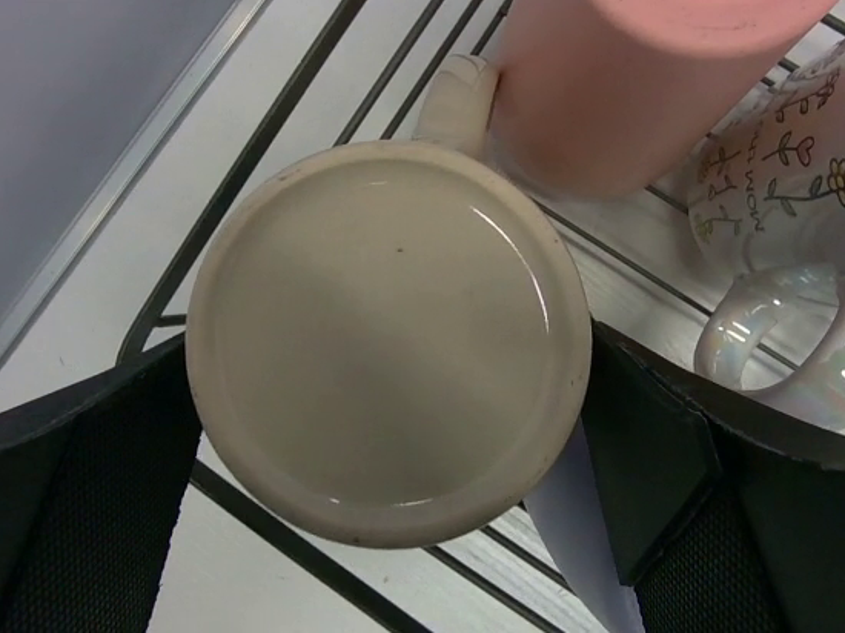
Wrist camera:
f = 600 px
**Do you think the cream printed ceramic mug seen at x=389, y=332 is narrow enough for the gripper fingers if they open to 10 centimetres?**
Yes

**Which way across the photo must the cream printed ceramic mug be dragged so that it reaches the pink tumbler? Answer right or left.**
Right

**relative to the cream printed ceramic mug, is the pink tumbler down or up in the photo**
Up

